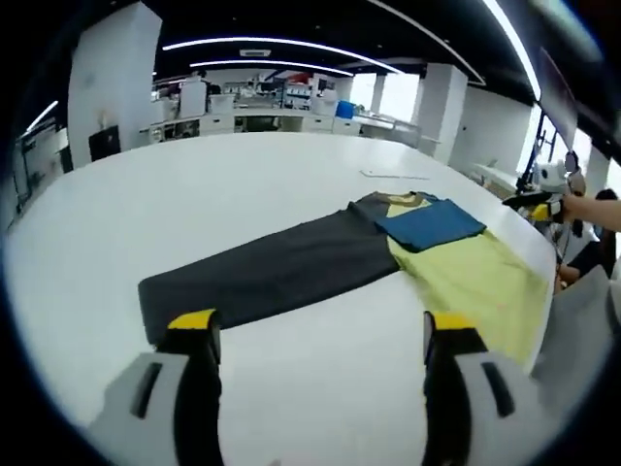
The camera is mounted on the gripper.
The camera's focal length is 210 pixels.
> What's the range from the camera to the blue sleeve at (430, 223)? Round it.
36 cm
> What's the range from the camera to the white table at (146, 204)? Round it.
30 cm
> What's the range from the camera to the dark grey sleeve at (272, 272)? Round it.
23 cm
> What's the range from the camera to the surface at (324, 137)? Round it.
93 cm
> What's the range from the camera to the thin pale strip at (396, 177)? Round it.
58 cm
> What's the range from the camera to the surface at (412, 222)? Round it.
35 cm
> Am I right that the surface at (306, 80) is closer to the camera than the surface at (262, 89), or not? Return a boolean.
false
